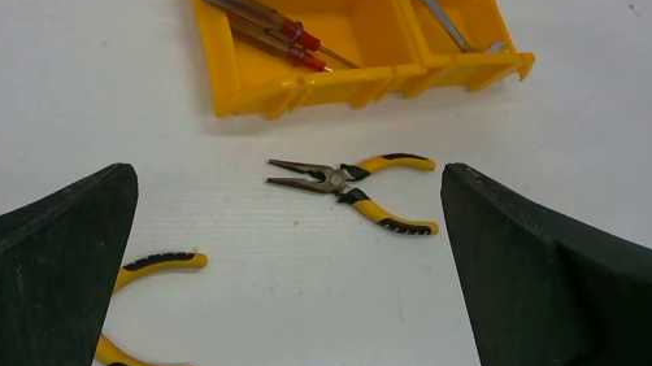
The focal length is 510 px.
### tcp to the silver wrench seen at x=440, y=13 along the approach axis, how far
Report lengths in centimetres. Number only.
31.3

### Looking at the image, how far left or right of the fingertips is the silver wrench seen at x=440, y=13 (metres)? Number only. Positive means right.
+0.138

